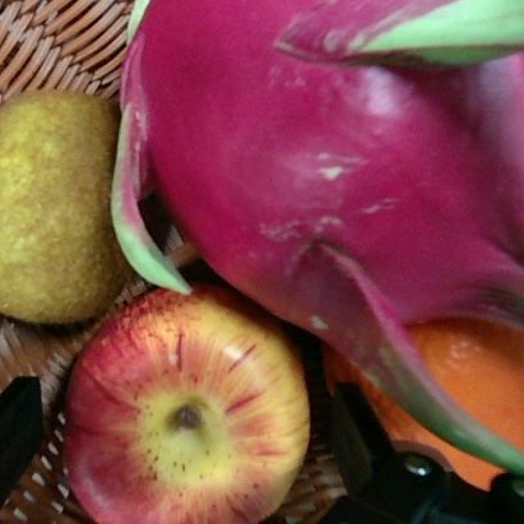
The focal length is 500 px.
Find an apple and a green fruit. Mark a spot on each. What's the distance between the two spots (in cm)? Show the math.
Apple: at (188, 402), depth: about 12.5 cm
Green fruit: at (35, 249), depth: about 12.4 cm
Offset in the image plane: about 5.5 cm
Depth offset = 12.5 - 12.4 = 0.1 cm
Distance = sqrt(offset in the image plane^2 + depth offset^2) = sqrt(5.5^2 + 0.1^2) = 5.5 cm
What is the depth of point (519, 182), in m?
0.094
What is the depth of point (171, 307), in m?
0.132
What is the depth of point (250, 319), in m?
0.132
